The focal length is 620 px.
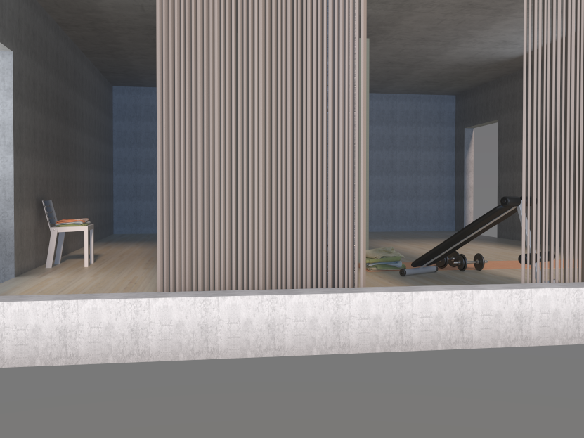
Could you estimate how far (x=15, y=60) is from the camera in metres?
5.78

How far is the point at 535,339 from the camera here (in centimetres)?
334

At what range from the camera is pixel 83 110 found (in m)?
8.92

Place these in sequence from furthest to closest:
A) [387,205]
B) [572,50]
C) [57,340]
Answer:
[387,205], [572,50], [57,340]

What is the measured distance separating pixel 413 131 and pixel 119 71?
579 cm

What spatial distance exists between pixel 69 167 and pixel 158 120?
17.4ft

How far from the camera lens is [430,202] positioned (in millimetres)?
12599

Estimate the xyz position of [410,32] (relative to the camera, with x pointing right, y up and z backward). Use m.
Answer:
(1.47, 2.31, -7.66)

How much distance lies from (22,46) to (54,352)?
13.2 feet

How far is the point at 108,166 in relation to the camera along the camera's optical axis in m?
11.2

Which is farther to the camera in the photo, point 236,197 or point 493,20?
point 493,20

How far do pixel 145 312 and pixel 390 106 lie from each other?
1010 centimetres

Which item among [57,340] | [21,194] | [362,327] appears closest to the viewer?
[57,340]

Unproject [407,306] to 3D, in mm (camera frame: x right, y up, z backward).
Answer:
(600, -457, -3239)

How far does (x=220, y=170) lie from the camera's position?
3.31 meters

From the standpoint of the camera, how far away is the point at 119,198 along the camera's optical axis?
38.7 feet

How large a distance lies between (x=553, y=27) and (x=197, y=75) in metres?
2.04

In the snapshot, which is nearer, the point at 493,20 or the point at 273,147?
the point at 273,147

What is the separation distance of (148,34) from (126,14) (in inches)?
34.1

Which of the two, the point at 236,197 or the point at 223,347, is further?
the point at 236,197

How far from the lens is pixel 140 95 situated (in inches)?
463

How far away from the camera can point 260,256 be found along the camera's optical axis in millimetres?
3336

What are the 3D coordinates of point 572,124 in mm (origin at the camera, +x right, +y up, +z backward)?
(1617, 543, -3545)
